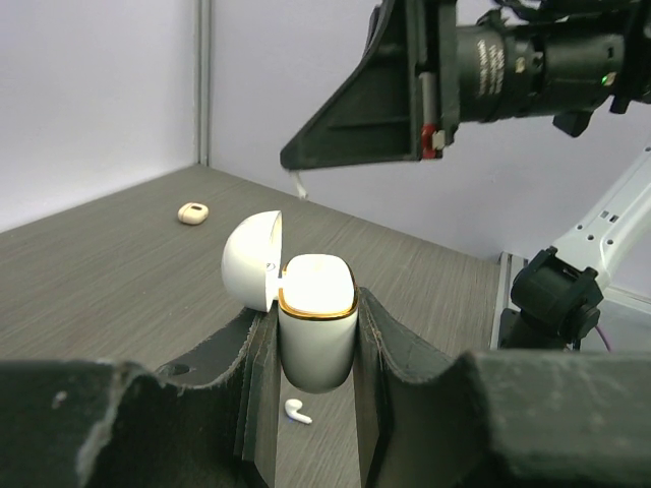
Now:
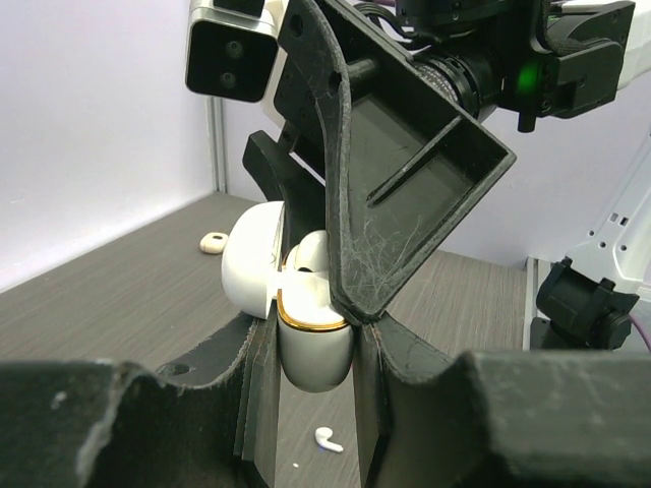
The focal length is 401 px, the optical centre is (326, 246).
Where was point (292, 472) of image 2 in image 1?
hidden
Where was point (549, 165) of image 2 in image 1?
[531, 162]
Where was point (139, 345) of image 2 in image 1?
[109, 308]
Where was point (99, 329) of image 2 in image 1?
[66, 290]
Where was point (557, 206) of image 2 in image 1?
[535, 204]
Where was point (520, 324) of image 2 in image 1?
[491, 314]
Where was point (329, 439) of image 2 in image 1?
[298, 411]
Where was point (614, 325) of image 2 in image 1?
[586, 316]
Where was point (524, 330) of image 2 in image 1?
[494, 320]
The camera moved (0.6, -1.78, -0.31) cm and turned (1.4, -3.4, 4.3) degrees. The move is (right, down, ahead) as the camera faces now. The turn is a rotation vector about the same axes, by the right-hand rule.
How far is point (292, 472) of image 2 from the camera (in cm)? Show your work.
Match in image 1: hidden, so can't triangulate
Depth ≈ 36.8 cm
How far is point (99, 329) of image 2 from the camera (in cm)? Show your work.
Match in image 1: (66, 290)
Lens distortion: small
Corrected for the turn = (66, 290) rotated by (-1.4, 3.4, -4.3) degrees = (102, 316)
Shift in y = 316 - 329 = -13 px
Pixels from centre = 316 - 246 = 70 px
Depth = (focal length * move down - pixels from centre * move ahead) / shift = (401 * (-1.78) - 70 * (-0.31)) / (-13) = (-713.78 - (-21.7)) / (-13) = -692.08 / (-13) = 53.2 cm
